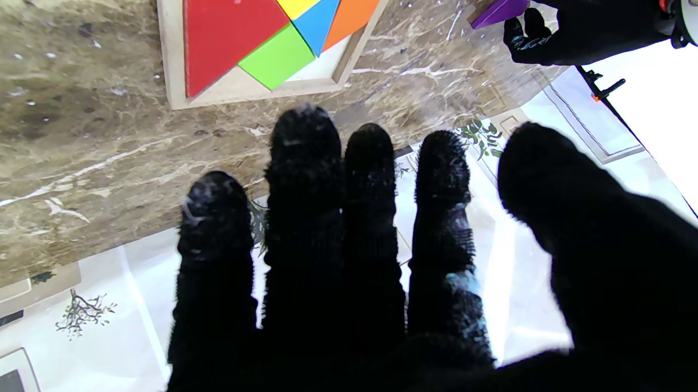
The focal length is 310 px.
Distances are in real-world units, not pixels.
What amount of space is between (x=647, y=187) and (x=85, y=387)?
46.75 inches

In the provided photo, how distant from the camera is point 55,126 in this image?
0.709 feet

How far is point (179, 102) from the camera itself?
236 millimetres

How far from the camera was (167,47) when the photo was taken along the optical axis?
192 millimetres

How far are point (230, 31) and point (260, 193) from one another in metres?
0.305

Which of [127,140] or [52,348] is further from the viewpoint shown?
[52,348]

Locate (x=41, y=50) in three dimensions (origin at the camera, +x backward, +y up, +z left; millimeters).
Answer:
(-170, 81, 171)

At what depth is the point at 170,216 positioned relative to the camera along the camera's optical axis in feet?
1.363

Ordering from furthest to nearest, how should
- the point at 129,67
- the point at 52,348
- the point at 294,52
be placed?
the point at 52,348, the point at 294,52, the point at 129,67

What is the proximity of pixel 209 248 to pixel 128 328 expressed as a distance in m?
0.418

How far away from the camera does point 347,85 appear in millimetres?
339

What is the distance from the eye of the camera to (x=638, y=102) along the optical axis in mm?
784

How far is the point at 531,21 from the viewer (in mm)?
343

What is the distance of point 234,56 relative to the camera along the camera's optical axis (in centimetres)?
21.9

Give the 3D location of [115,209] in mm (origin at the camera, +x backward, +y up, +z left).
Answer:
(-341, -14, 257)

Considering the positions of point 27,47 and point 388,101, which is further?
point 388,101

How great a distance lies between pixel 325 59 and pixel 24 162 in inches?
9.77

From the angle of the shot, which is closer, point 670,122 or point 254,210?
point 254,210

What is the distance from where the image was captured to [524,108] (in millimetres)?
792

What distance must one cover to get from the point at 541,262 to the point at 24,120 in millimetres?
789

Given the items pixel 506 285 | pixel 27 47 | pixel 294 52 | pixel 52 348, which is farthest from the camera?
pixel 506 285

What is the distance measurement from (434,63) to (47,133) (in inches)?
14.93

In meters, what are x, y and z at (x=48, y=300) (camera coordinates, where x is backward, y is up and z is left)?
(-0.381, -0.130, 0.373)
